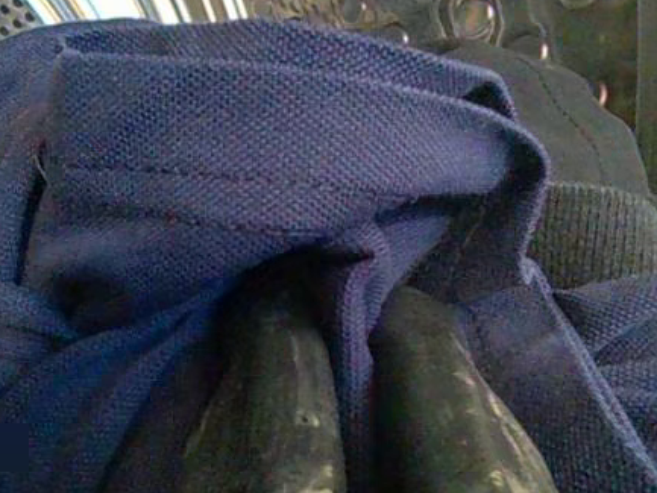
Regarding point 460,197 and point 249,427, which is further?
point 460,197

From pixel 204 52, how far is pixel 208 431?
0.150 ft

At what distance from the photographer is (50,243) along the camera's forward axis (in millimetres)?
81

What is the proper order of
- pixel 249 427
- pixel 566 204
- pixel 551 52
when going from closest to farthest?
pixel 249 427, pixel 566 204, pixel 551 52

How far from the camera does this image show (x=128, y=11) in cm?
51.9

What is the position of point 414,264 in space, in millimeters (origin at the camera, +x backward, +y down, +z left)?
(-93, 3, -13)

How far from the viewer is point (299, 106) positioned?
70 millimetres

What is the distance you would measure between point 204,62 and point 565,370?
6.2 centimetres

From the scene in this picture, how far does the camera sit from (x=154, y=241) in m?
0.073

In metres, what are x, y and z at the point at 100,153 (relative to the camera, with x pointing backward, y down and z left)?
(-0.073, -0.011, 0.028)

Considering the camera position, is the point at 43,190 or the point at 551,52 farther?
the point at 551,52

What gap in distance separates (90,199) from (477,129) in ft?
0.163

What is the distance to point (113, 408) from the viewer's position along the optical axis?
85mm

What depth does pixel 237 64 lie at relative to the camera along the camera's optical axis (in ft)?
0.228

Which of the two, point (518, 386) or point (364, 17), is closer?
point (518, 386)

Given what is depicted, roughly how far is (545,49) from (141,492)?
35.4 centimetres

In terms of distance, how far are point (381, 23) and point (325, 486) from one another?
437 mm

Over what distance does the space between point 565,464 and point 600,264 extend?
4.9cm

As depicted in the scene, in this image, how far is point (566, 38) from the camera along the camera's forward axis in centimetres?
35.0

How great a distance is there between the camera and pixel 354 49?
77 millimetres

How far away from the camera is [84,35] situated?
0.082 meters

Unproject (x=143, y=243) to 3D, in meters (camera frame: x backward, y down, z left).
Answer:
(-0.074, 0.000, 0.023)

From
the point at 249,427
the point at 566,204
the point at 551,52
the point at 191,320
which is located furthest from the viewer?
the point at 551,52
